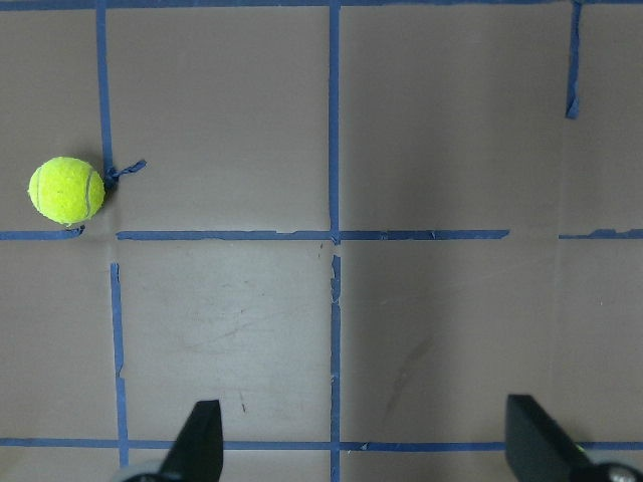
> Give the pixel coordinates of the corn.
No corn in view, so I can't say.
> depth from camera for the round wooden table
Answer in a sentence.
This image doesn't seem to have a round wooden table in it.
